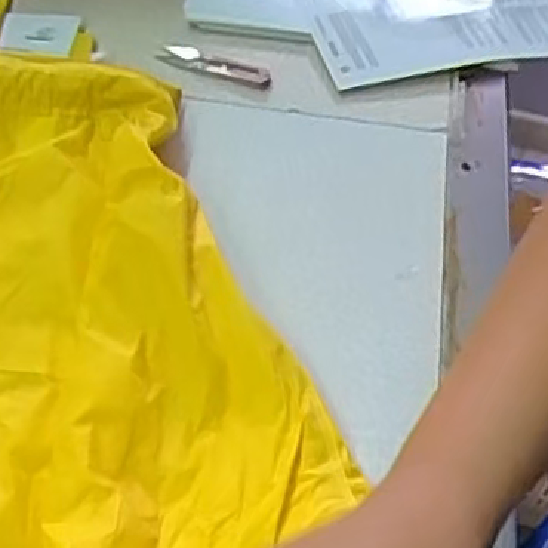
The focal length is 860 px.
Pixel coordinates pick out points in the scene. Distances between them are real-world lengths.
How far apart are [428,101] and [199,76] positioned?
0.657ft

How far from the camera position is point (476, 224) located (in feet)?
2.175

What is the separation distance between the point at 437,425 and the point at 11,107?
45.4cm

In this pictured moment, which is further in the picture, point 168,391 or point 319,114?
point 319,114

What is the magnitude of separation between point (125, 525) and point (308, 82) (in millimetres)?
434

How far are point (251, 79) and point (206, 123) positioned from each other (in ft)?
0.207

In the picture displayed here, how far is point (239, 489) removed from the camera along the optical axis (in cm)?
49.5

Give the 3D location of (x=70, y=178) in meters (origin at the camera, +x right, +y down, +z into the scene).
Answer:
(-0.141, -0.066, 0.605)

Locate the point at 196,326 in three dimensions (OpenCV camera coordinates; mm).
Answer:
(-49, 33, 543)

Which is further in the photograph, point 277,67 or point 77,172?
point 277,67

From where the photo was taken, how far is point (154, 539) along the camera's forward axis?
481mm

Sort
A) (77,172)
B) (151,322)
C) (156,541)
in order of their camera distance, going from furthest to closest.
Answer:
(77,172) → (151,322) → (156,541)

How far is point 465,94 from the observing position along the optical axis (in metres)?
0.772

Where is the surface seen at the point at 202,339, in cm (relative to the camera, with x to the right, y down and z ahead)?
(-4.5, 4.2, 54.1)

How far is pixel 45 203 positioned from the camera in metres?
0.591

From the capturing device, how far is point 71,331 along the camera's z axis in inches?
21.51

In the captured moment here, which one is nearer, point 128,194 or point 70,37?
point 128,194

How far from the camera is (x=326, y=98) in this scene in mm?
741

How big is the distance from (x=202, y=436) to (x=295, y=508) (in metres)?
0.074

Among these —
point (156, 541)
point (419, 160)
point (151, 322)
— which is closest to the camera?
point (156, 541)

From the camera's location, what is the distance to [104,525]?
455 mm

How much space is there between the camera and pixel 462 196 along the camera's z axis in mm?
688

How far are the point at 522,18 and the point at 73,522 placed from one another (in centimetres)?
65.0
